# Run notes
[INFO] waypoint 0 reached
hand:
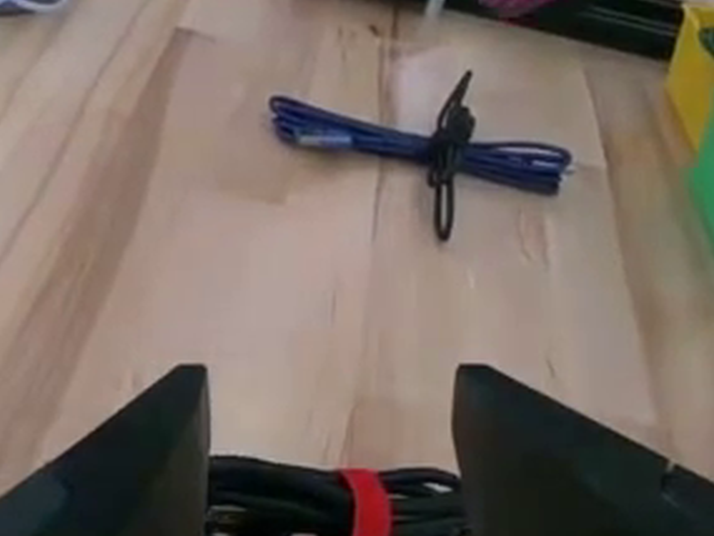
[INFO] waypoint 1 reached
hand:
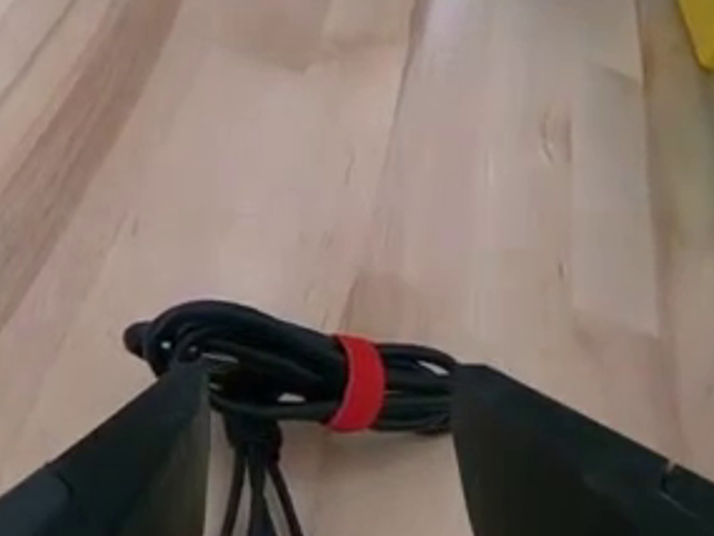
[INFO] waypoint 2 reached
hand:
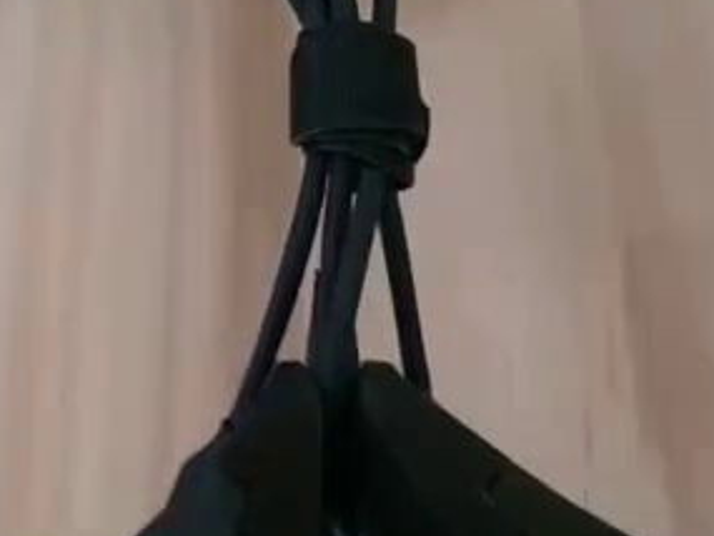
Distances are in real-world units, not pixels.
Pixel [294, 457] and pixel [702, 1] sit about 294 millimetres from each other.
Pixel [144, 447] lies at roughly 276 millimetres from the camera.
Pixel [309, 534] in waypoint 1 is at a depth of 255 millimetres.
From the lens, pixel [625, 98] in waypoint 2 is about 302 millimetres away.
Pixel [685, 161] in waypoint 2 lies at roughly 292 millimetres from the camera.
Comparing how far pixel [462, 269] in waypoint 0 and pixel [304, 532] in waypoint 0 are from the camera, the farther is pixel [462, 269] in waypoint 0.
